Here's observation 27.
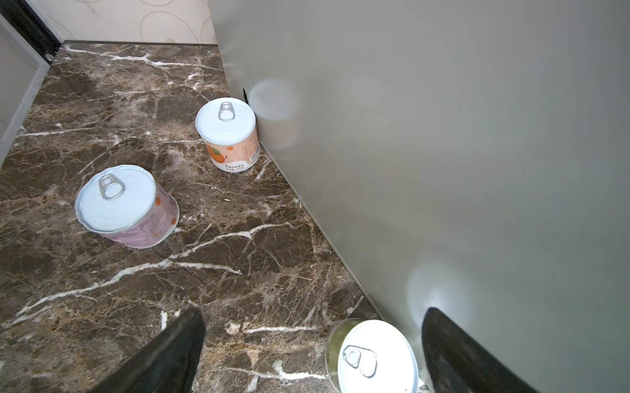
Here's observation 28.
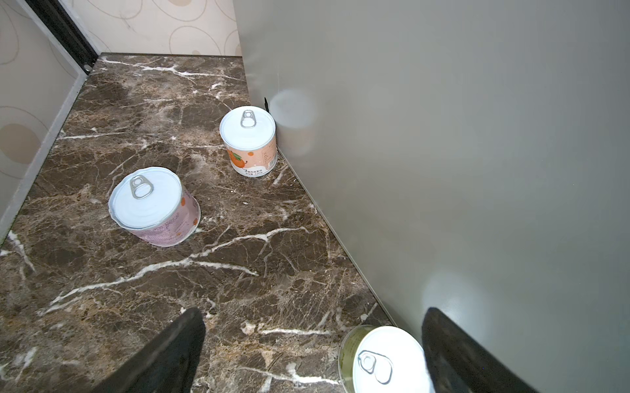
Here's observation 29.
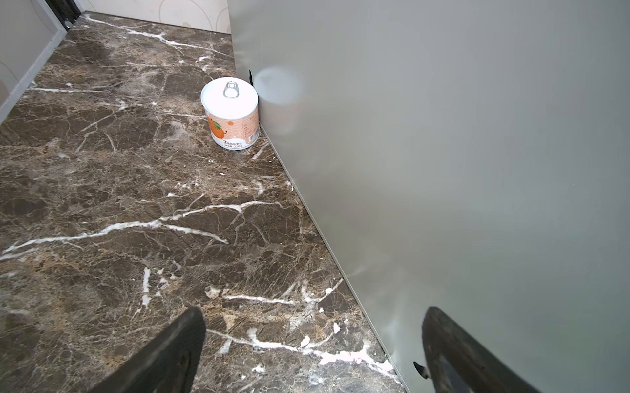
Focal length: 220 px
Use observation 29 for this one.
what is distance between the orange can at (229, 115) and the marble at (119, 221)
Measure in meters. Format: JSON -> {"estimate_m": 0.183}
